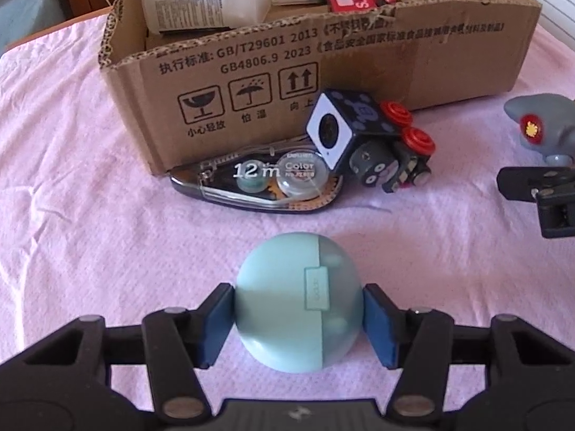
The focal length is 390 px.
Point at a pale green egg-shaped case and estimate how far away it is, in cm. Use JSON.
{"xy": [299, 302], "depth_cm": 13.7}
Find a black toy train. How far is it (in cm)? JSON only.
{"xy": [372, 141], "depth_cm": 17.5}
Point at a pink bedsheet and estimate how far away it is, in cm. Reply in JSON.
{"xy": [41, 172], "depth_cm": 21.1}
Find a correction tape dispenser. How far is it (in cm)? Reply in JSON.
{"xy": [262, 183], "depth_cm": 19.2}
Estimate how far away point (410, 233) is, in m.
0.185
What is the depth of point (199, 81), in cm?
16.6
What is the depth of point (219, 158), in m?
0.202
